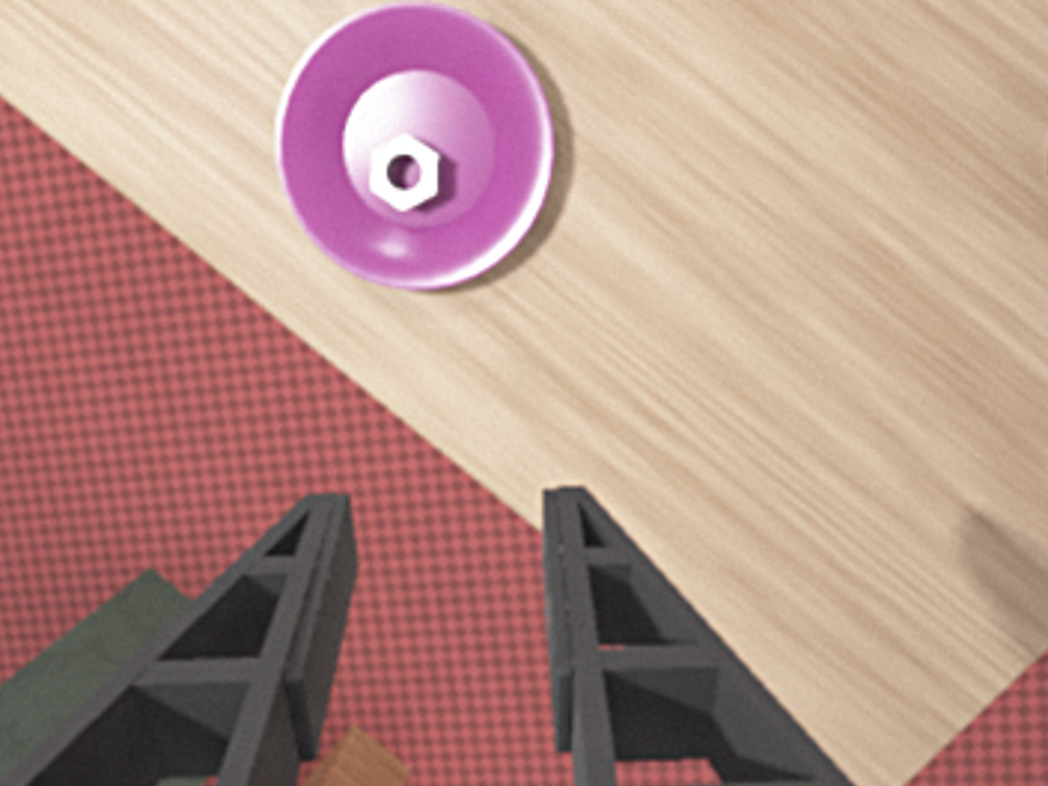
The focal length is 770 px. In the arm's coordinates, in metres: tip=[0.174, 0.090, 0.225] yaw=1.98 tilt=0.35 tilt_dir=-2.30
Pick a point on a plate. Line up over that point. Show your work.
Plate: pixel (433, 102)
Where the gripper would land: (569, 296)
Error right in the image ≈ -0.069 m
Error up in the image ≈ 0.103 m
Image right, in the arm's axes = (cos(yaw), sin(yaw)) = (cos(1.98), sin(1.98)) = (-0.398, 0.917)
Image up, in the arm's axes = (-sin(yaw), cos(yaw)) = (-0.917, -0.398)
Move = error right * image right + error up * image up = -0.069 * (-0.398, 0.917) + 0.103 * (-0.917, -0.398) = (-0.067, -0.104) m
New position = tip + move = (0.174, 0.090) + (-0.067, -0.104) = (0.107, -0.014) m
Length of the move = sqrt((-0.067)^2 + (-0.104)^2) = 0.124 m
Already lined up (within 0.02 m)? 0.124 >= 0.02, so no
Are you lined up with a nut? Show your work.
Nut: pixel (388, 162)
Where the gripper would land: (569, 296)
Error right in the image ≈ -0.090 m
Error up in the image ≈ 0.072 m
Image right, in the arm's axes = (cos(yaw), sin(yaw)) = (cos(1.98), sin(1.98)) = (-0.398, 0.917)
Image up, in the arm's axes = (-sin(yaw), cos(yaw)) = (-0.917, -0.398)
Move = error right * image right + error up * image up = -0.090 * (-0.398, 0.917) + 0.072 * (-0.917, -0.398) = (-0.030, -0.111) m
New position = tip + move = (0.174, 0.090) + (-0.030, -0.111) = (0.144, -0.021) m
Length of the move = sqrt((-0.030)^2 + (-0.111)^2) = 0.115 m
Lined up (within 0.02 m)? 0.115 >= 0.02, so no
